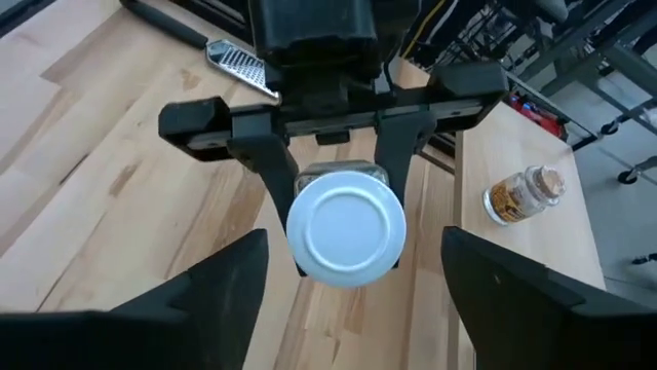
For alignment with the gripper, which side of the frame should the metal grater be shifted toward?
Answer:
right
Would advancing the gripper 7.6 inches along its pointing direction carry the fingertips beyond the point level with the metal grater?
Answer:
no
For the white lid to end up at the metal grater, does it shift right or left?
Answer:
left
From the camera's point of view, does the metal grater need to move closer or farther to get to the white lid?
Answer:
closer
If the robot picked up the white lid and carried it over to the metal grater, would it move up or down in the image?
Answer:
up
